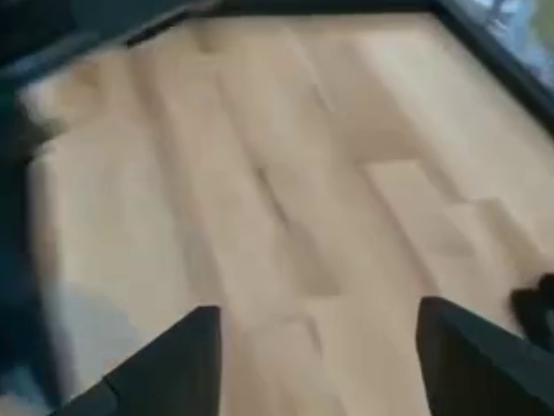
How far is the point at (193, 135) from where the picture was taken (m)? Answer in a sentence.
In this image, the depth of the point at (193, 135) is roughly 0.433 metres.
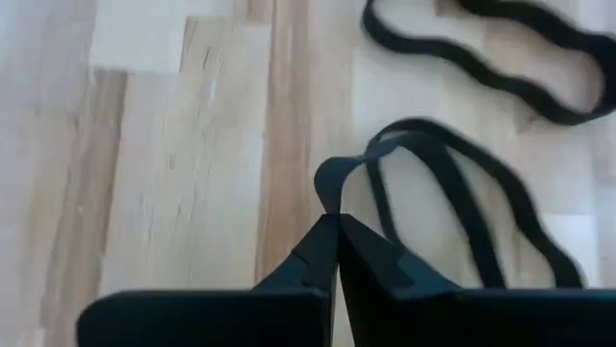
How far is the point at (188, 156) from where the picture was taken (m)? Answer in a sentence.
In this image, the depth of the point at (188, 156) is roughly 0.149 metres.
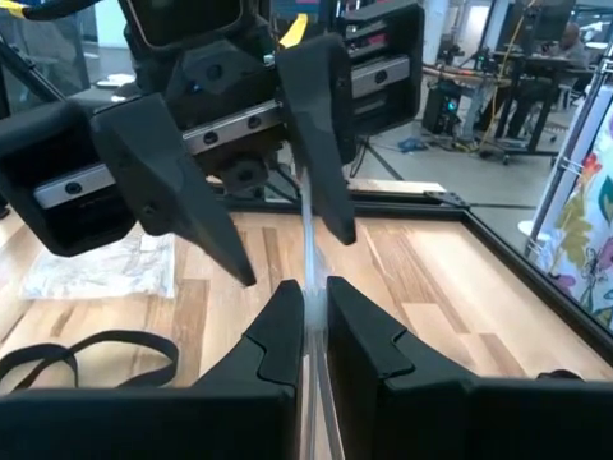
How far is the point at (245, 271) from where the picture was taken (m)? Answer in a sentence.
In this image, the depth of the point at (245, 271) is roughly 0.121 metres.
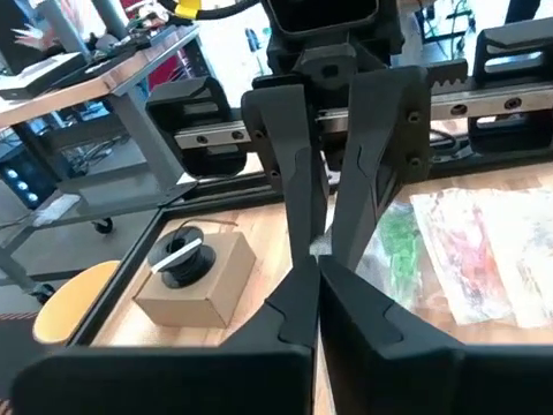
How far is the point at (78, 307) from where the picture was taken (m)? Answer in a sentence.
In this image, the depth of the point at (78, 307) is roughly 0.638 metres.
